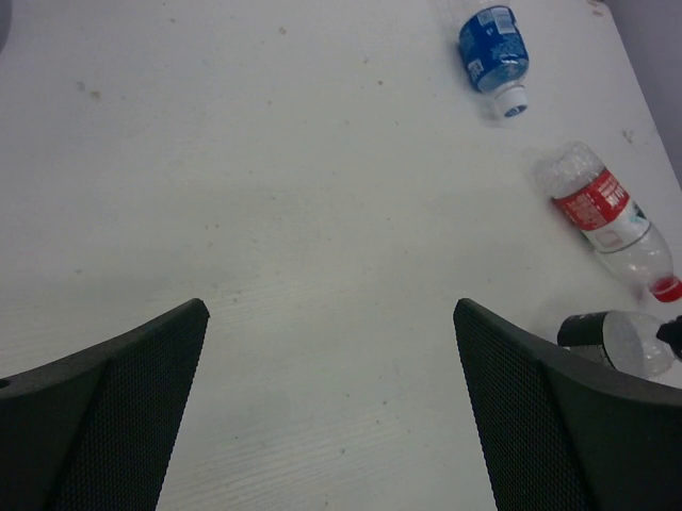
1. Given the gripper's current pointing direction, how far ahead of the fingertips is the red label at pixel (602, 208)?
26.3 cm
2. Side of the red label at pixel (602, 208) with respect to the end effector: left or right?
right
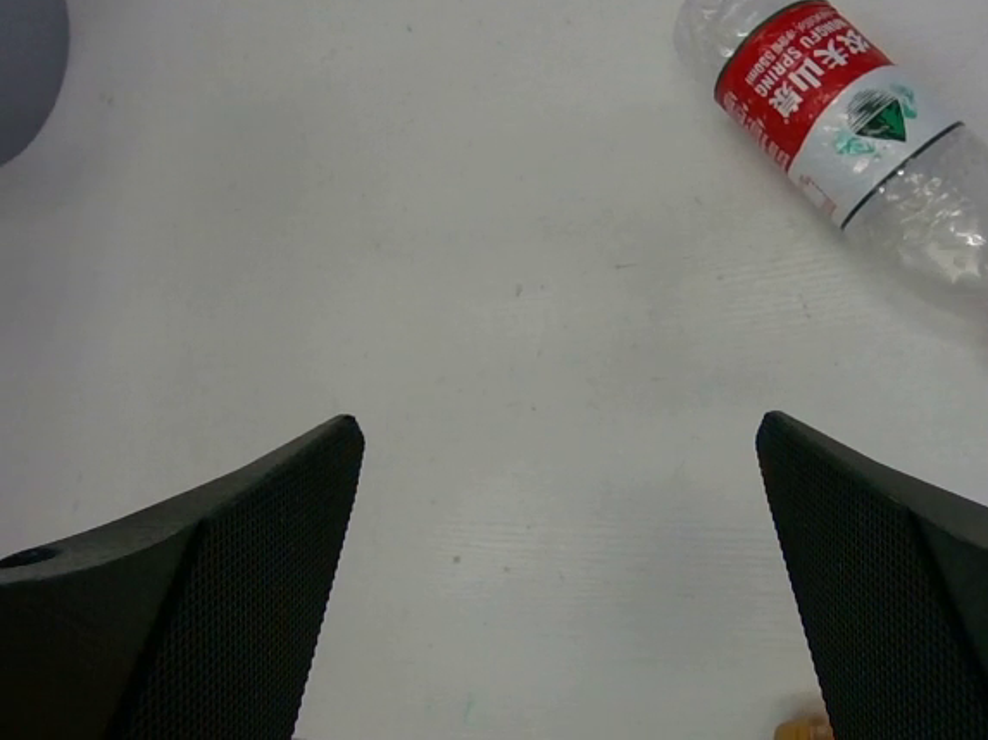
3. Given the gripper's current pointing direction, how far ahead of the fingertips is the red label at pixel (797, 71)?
18.7 cm
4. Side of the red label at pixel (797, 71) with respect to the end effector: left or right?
right
